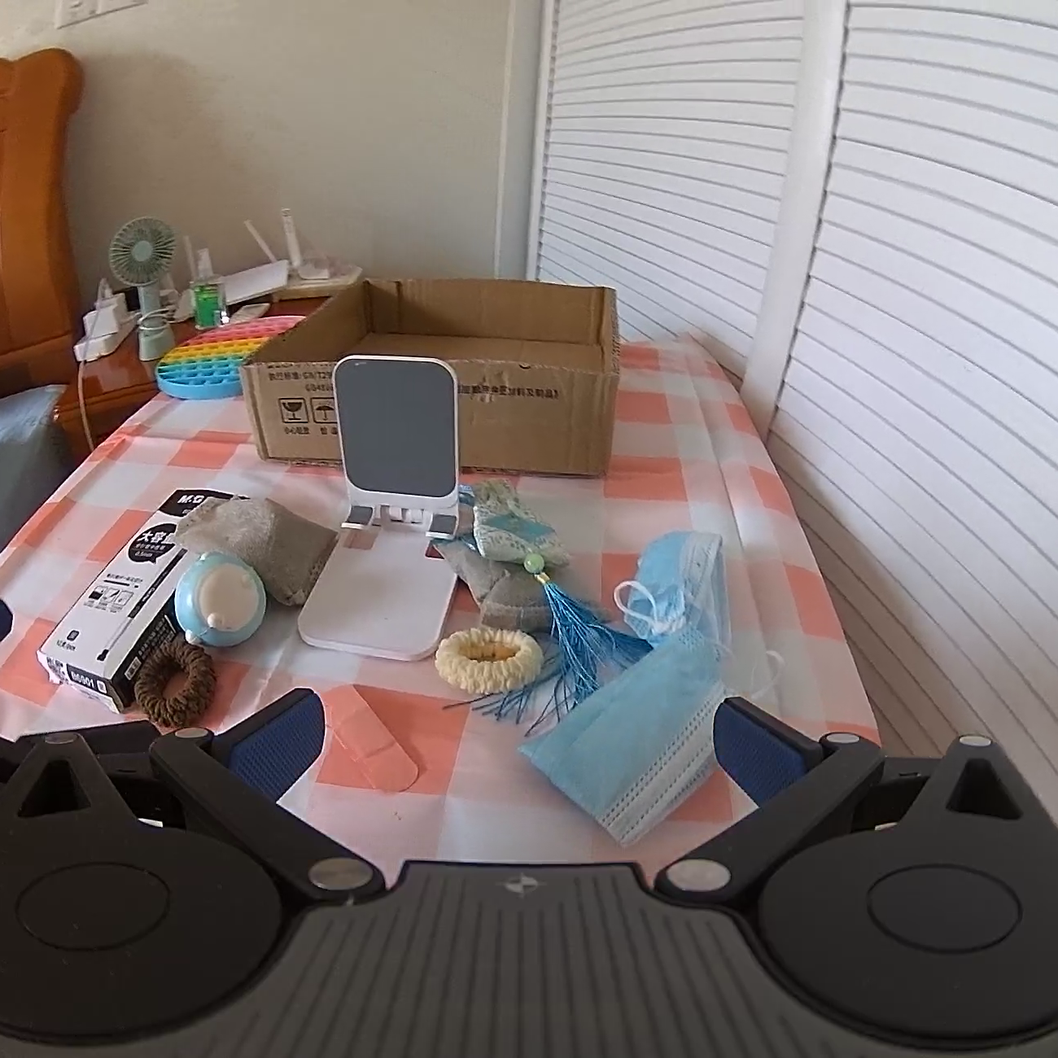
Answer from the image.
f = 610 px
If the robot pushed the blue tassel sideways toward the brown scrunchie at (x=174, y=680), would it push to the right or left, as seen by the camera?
Left.
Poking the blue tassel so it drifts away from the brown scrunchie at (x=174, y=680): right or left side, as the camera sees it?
Left.
